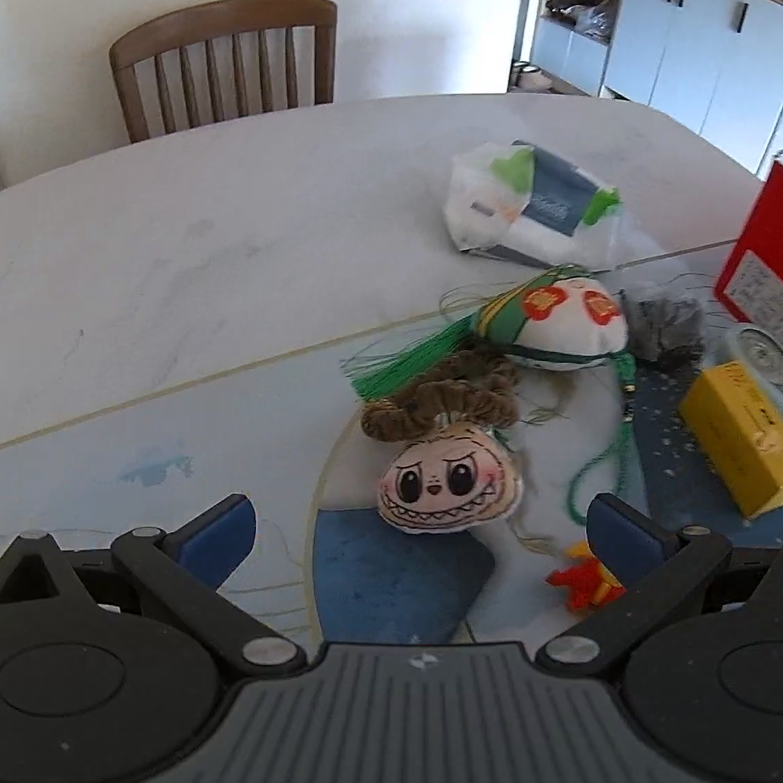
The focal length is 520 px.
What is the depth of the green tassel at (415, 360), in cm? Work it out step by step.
Real size ~ 6.1 cm
Opposite edges: (355, 389), (472, 334)
Size in pixels = sqrt((472 - 355)**2 + (389 - 334)**2) = 129 px
Depth = focal length * real size / size in pixels = 520 * 6.1 / 129 = 24.6 cm
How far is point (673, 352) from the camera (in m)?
0.244
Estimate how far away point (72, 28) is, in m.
0.657
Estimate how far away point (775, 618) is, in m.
0.055
